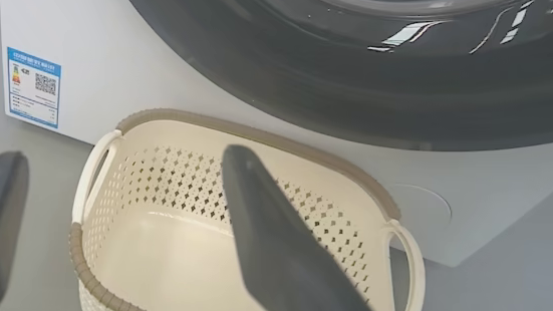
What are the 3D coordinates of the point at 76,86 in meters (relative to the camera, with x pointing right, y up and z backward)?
(-0.217, 0.072, -0.511)

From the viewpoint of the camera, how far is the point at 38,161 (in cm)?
56.1

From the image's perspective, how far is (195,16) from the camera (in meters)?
0.40

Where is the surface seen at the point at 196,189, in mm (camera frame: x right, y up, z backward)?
(-91, -40, -577)

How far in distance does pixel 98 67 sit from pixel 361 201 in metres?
0.30

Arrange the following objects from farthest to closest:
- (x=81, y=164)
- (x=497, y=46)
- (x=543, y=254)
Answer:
1. (x=543, y=254)
2. (x=81, y=164)
3. (x=497, y=46)

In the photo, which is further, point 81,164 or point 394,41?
point 81,164

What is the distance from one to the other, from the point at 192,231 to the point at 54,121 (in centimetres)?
21.0

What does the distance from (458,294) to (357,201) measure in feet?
0.68

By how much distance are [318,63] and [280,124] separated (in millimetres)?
114

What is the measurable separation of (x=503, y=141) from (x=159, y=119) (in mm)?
296

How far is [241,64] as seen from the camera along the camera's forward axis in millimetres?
430

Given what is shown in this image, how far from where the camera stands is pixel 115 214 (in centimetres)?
54.5

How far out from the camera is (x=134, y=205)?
56.5cm

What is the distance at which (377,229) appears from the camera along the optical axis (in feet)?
1.75

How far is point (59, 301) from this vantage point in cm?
47.7

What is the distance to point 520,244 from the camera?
0.77 metres

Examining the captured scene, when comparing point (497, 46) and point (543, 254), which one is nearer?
point (497, 46)

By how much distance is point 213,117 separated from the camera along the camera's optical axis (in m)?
0.52

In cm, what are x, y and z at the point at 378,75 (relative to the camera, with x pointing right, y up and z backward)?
(8.1, 6.5, -42.8)

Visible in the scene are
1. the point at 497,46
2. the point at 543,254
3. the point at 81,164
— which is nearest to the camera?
the point at 497,46

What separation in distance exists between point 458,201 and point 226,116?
0.25 metres
